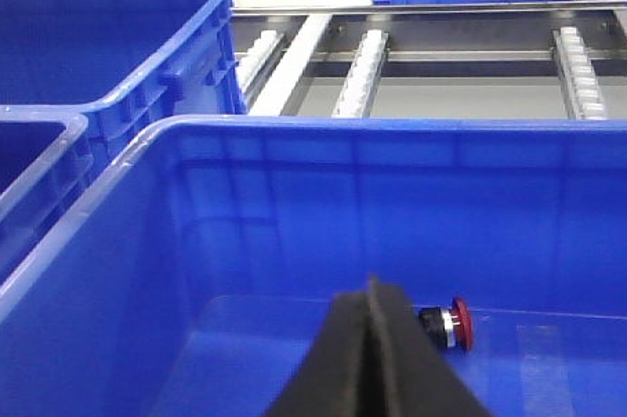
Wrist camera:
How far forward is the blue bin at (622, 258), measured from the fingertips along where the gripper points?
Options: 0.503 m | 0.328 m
0.328 m
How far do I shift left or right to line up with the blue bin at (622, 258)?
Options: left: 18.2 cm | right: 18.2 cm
right: 18.2 cm
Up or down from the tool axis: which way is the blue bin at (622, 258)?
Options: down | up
down
